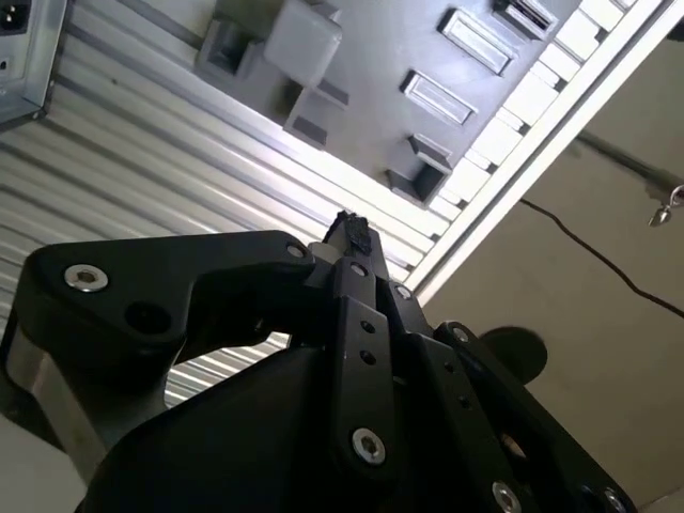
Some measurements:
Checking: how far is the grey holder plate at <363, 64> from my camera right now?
12.2in
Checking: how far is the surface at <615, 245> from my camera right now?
53.1in
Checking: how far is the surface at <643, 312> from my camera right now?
59.3in
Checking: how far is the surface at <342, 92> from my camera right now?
12.6in
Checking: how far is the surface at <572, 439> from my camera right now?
3.5in
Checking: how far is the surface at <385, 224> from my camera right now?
15.3in
